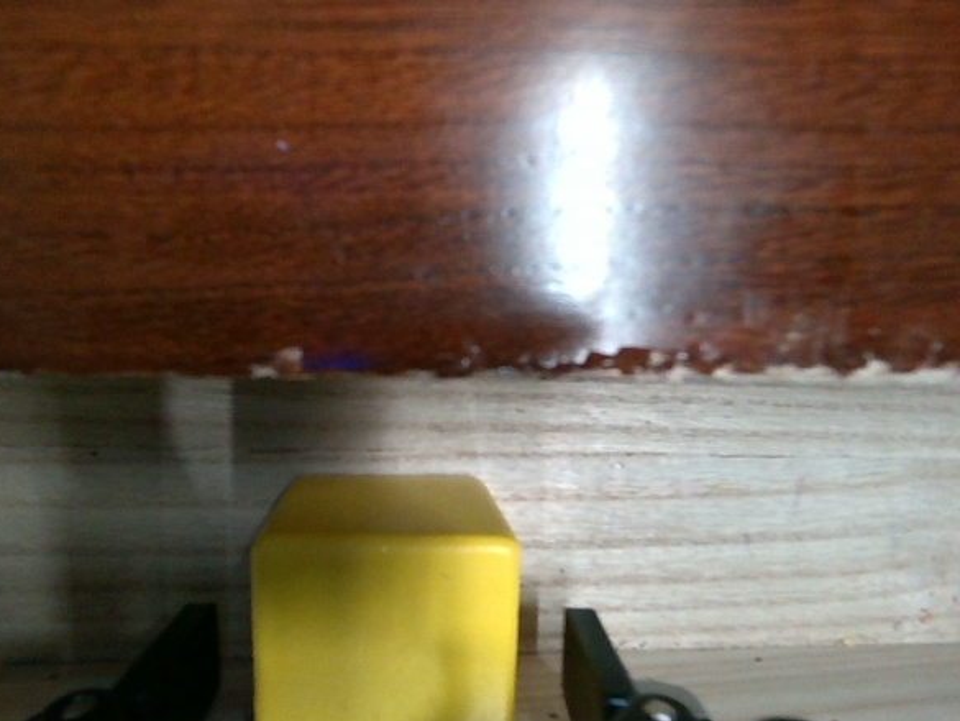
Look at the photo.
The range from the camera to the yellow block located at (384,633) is 117 mm.
